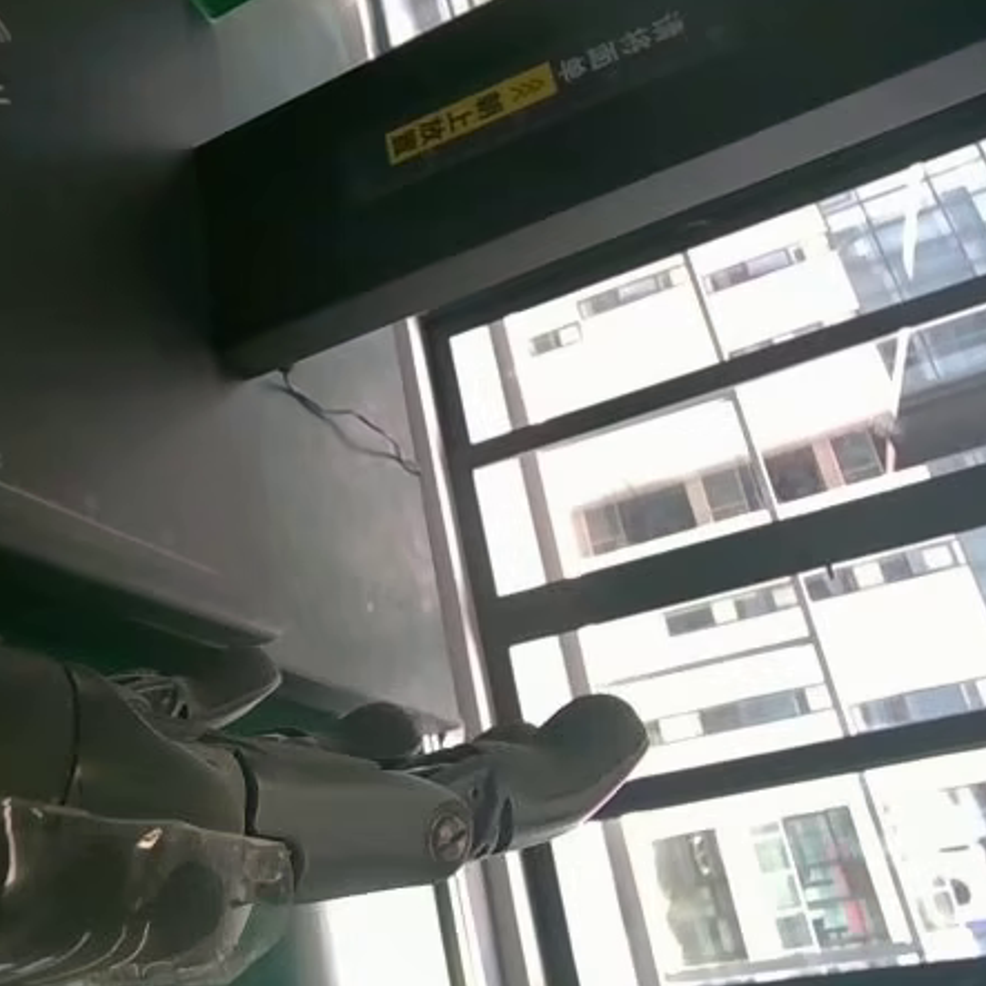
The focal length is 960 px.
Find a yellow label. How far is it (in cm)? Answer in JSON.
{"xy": [526, 90], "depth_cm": 48.6}
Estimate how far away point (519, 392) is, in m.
3.635
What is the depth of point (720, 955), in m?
2.701
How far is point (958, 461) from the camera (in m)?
2.814
